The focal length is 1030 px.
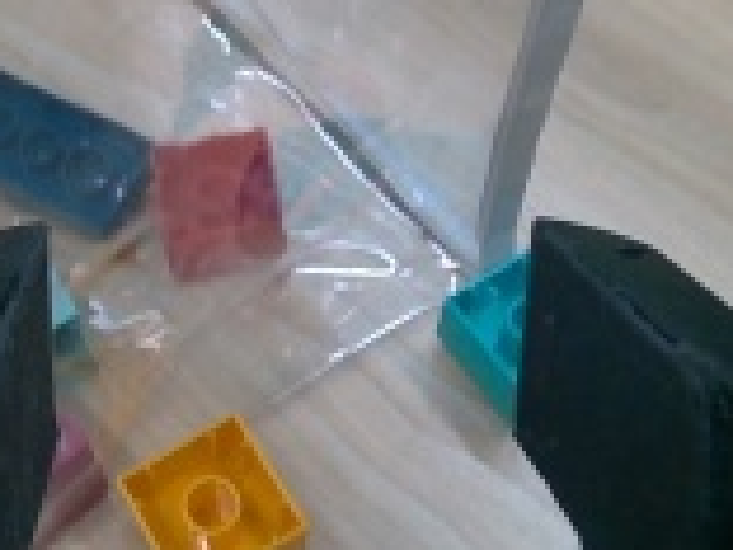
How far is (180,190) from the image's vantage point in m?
0.266

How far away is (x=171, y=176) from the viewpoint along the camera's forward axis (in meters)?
0.267

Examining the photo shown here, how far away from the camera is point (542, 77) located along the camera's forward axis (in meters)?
0.219

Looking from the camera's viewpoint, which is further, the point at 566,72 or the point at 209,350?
the point at 566,72

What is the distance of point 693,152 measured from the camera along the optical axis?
31.0cm

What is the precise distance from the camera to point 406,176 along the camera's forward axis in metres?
0.295

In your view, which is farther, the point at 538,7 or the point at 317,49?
the point at 317,49

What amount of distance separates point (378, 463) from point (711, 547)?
0.182 m

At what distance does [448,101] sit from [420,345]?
0.268 feet

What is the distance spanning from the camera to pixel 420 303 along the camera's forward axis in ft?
0.915

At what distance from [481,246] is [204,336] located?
0.075m

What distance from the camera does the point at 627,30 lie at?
0.331m

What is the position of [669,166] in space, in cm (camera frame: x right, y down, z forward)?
(8.5, -3.1, 30.7)

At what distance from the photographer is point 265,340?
27.0 centimetres

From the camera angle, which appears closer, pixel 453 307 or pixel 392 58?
pixel 453 307

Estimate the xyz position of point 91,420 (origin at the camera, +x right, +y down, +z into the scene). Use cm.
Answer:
(-7.0, 3.7, 25.5)
